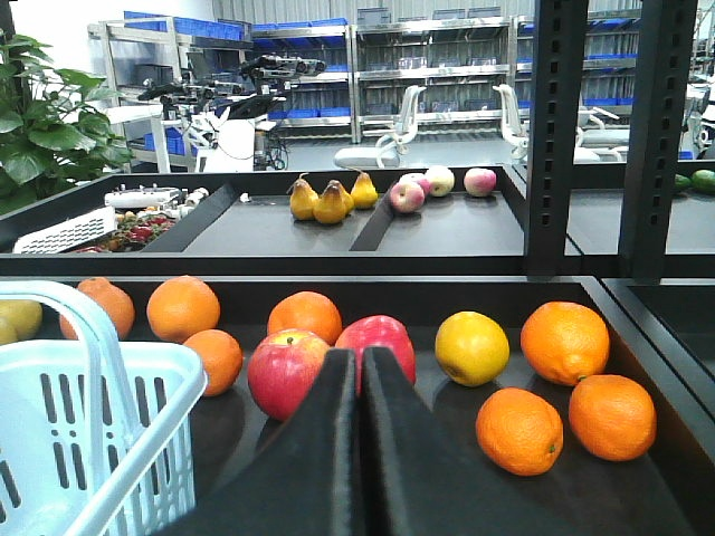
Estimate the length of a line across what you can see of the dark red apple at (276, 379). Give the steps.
Actual span ~ 8.9 cm
Edges: (260, 406), (305, 331)
Span in pixels = sqrt((305 - 260)**2 + (406 - 331)**2) = 87 px
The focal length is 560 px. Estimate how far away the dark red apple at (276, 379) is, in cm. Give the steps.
Depth = focal length * actual span / span in pixels = 560 * 8.9 / 87 = 57.3 cm
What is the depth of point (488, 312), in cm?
75.9
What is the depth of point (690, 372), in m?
0.526
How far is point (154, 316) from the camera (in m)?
0.720
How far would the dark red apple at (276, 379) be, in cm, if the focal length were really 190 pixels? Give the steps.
Depth = focal length * actual span / span in pixels = 190 * 8.9 / 87 = 19.4 cm
